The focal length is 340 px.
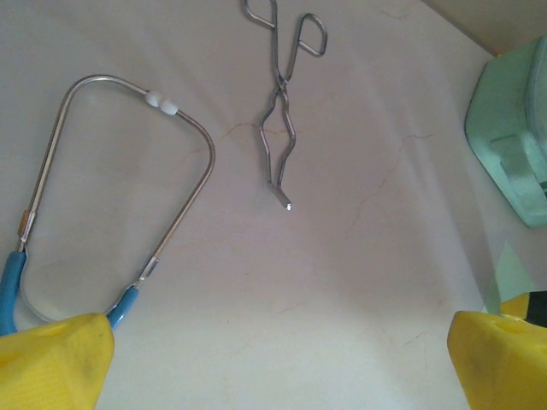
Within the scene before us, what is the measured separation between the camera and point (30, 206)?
0.203 metres

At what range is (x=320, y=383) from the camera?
29.8 cm

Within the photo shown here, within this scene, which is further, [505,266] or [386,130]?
[505,266]

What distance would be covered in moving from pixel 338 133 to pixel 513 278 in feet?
1.280

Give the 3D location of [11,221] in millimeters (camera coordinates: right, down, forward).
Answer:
(-157, 10, 199)

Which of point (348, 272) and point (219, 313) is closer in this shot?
point (219, 313)

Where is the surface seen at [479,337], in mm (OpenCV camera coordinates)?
(50, 32, 81)

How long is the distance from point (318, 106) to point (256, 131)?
8.5 cm

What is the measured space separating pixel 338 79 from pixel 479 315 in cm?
33.4

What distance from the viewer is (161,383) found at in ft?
0.754

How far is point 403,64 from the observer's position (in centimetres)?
44.8

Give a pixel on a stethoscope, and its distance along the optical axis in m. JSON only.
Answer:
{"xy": [126, 304], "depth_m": 0.219}

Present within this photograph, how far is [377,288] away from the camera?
1.162ft

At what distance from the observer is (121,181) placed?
0.235m

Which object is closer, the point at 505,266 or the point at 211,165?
the point at 211,165

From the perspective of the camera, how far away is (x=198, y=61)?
282 mm

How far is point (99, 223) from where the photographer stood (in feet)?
0.733

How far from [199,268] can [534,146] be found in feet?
1.549
